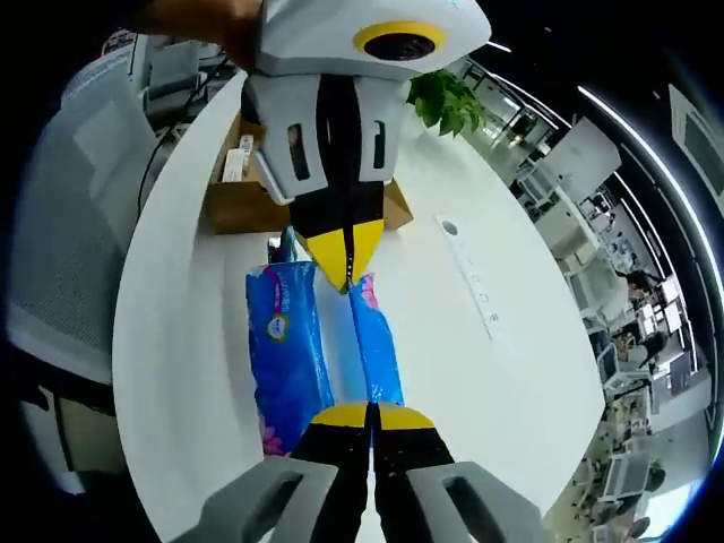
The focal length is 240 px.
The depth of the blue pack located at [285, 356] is 12.5 cm.
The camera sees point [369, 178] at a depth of 11.5 cm.
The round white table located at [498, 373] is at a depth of 35.2 cm.
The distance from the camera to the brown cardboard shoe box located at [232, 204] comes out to 24.3 cm.
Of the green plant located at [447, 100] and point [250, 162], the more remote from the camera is the green plant located at [447, 100].
